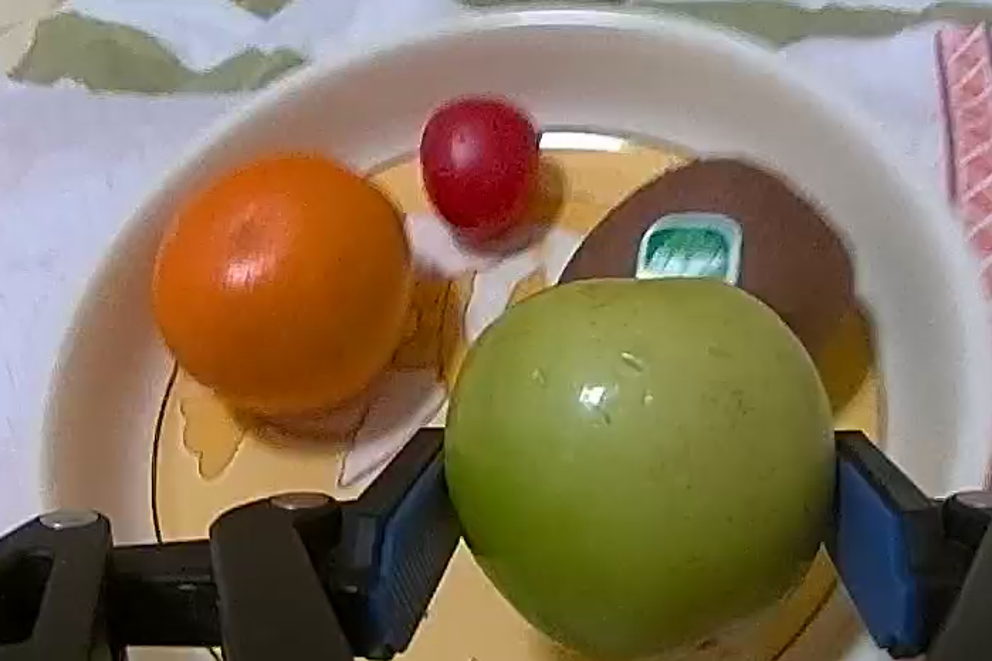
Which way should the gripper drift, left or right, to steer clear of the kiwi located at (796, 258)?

left

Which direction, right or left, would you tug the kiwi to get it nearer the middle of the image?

left

